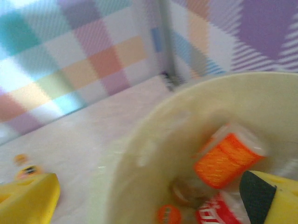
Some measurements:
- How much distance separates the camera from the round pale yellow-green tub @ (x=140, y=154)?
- roughly 0.189 m
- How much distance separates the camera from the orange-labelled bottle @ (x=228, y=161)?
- roughly 0.222 m
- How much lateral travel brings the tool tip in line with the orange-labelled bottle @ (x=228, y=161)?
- right: 0.098 m
